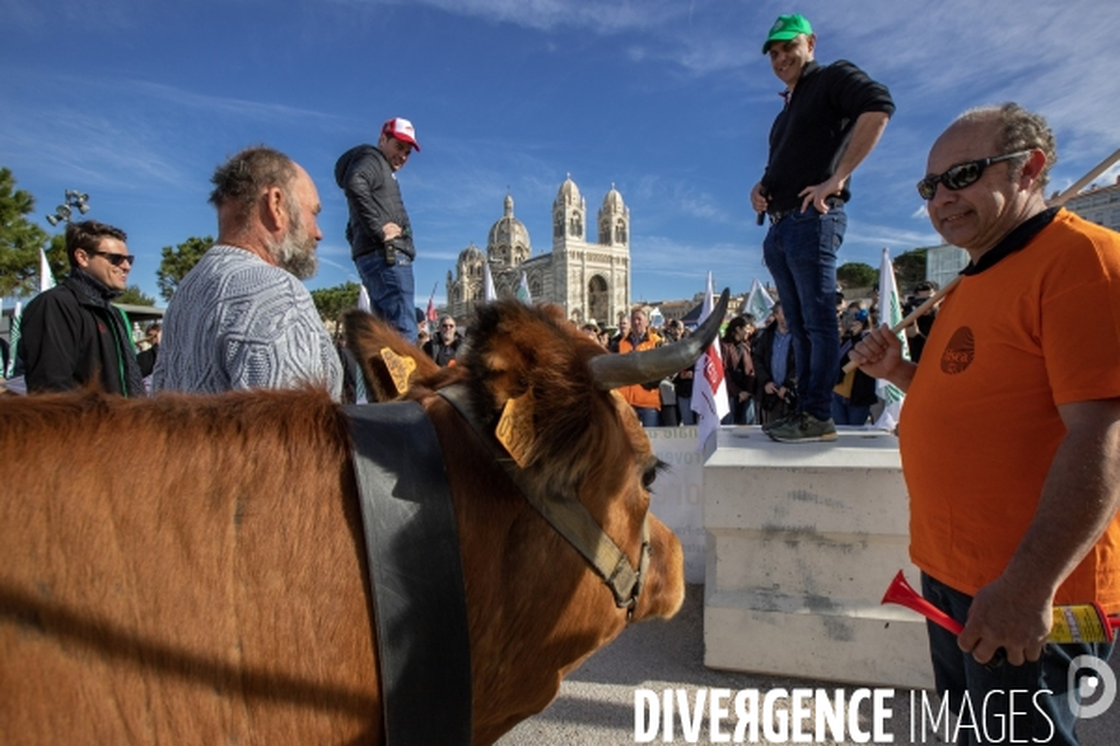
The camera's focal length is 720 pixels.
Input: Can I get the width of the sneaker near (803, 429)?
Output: Around 0.4 feet, I'd say.
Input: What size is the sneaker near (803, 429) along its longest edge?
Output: Roughly 0.9 feet.
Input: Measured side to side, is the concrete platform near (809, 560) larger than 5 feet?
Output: No
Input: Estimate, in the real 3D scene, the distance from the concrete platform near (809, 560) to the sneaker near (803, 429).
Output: Around 1.8 feet, point to point.
